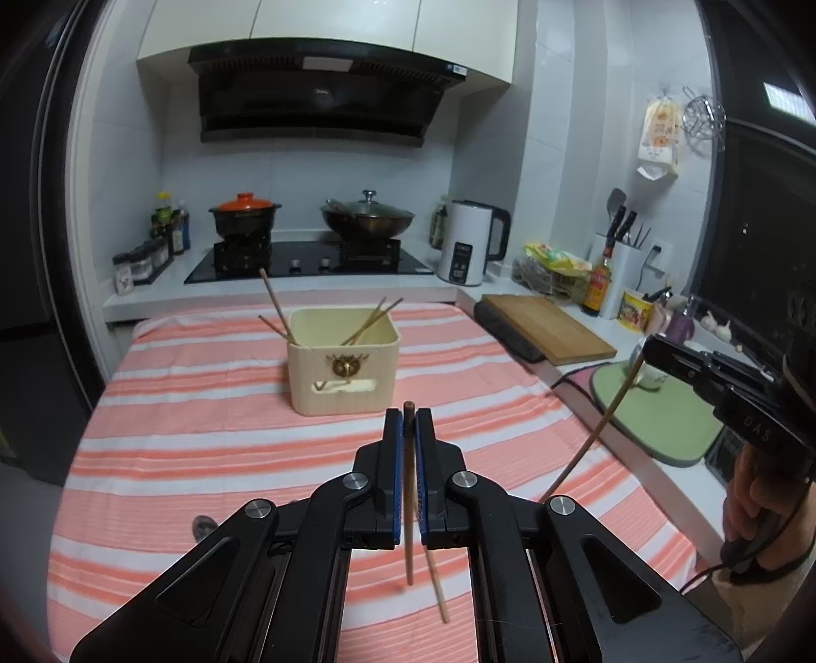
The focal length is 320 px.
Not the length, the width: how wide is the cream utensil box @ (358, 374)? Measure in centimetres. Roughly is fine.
16 centimetres wide.
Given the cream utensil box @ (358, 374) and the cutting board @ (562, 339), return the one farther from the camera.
The cutting board, by depth.
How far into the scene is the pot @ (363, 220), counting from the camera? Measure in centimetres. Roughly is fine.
89 centimetres.
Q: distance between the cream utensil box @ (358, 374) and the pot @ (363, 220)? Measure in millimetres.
Roughly 608 millimetres in a straight line.
